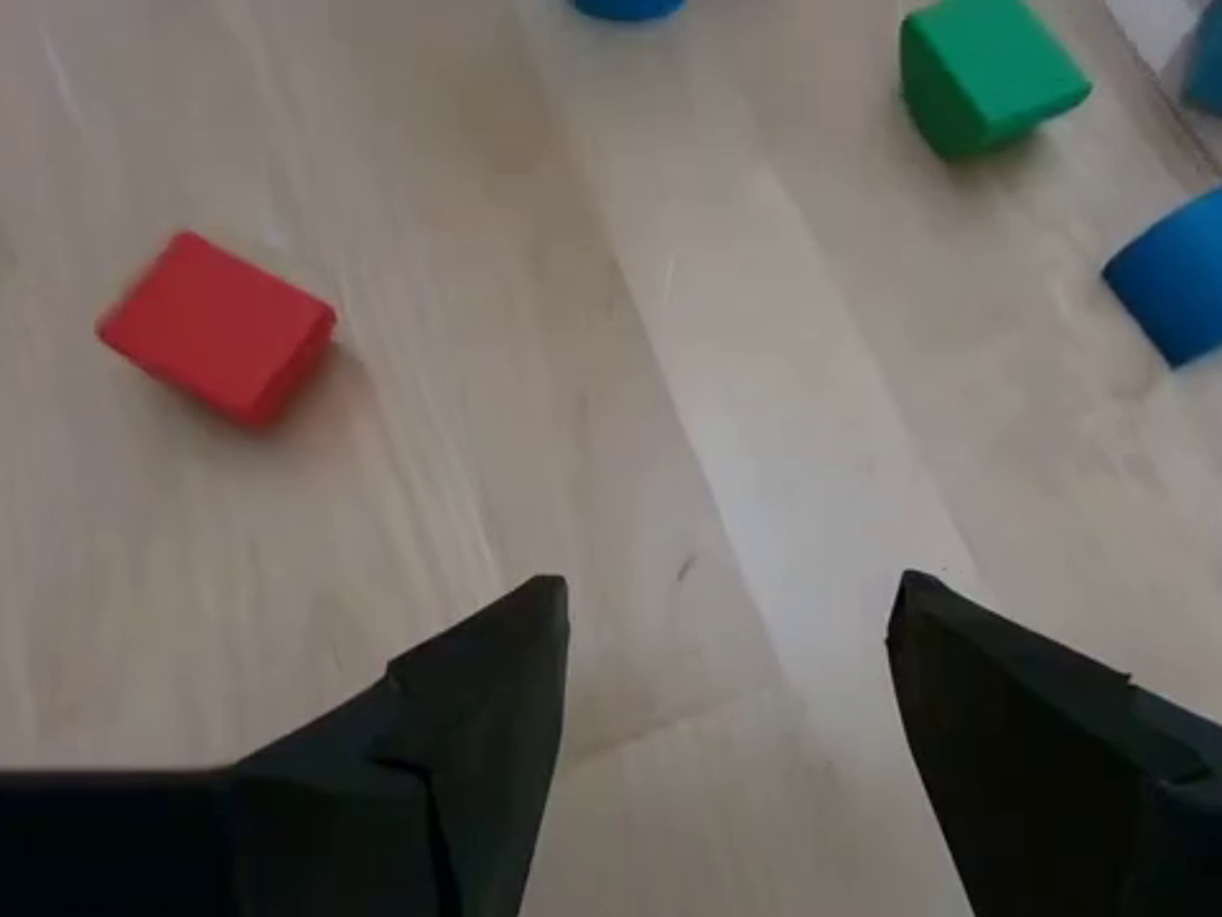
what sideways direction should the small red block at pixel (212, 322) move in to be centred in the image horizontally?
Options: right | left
right

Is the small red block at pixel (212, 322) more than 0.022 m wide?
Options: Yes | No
Yes

